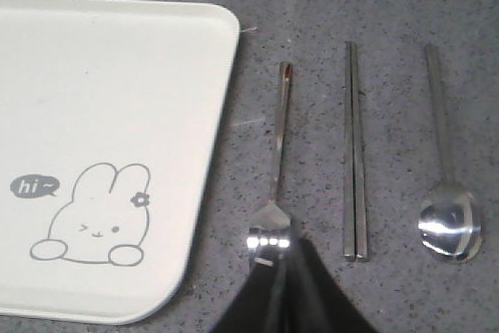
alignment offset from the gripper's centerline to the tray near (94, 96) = Left by 14.2 cm / down by 2.5 cm.
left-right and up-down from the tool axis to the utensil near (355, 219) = Right by 4.2 cm / down by 7.6 cm.
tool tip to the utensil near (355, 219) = 18.9 cm.
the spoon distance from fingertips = 20.9 cm.
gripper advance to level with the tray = 25.7 cm.
